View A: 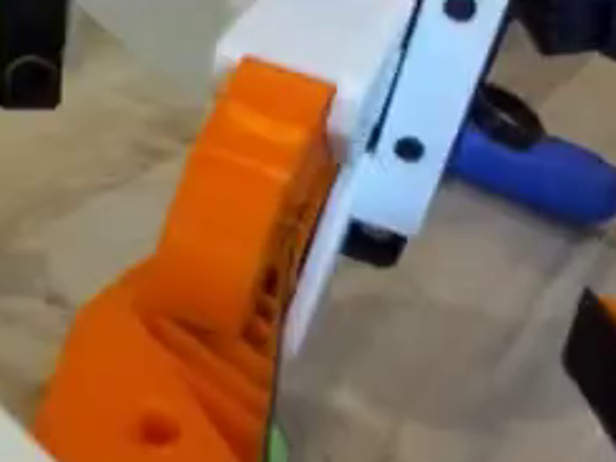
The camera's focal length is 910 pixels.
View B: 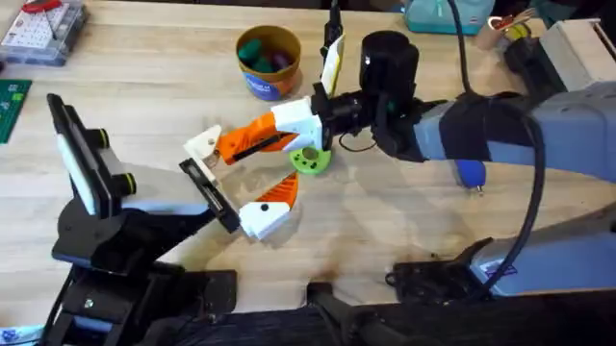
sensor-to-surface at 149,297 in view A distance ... 120 mm
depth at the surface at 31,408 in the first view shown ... 346 mm
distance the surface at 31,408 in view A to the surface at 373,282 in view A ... 198 mm
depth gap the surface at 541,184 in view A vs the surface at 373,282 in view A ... 85 mm
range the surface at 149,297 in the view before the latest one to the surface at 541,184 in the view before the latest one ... 470 mm
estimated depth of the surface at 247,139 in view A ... 133 mm
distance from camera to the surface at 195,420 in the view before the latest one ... 99 mm
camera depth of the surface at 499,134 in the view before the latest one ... 573 mm
